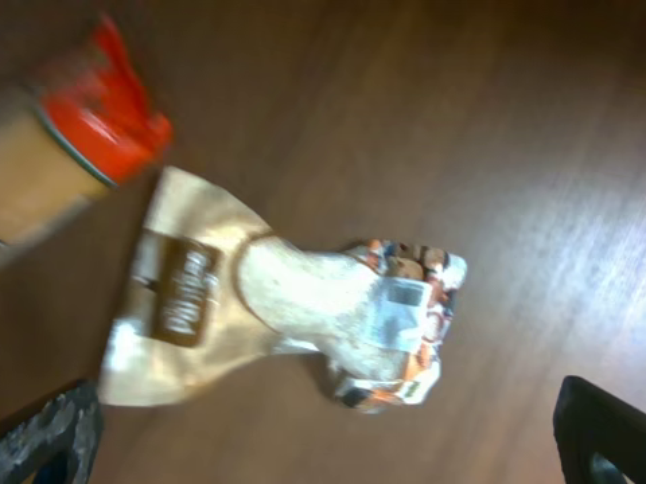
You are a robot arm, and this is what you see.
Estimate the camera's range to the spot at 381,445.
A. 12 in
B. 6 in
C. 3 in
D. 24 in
A

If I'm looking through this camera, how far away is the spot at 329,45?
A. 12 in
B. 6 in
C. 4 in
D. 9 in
A

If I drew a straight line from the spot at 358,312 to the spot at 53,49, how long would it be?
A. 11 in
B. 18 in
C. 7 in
A

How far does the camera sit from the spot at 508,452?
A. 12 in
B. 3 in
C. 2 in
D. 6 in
A

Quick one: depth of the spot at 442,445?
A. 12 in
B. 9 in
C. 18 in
A

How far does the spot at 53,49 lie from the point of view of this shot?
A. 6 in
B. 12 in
B

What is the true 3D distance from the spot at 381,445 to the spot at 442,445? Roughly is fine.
2 in

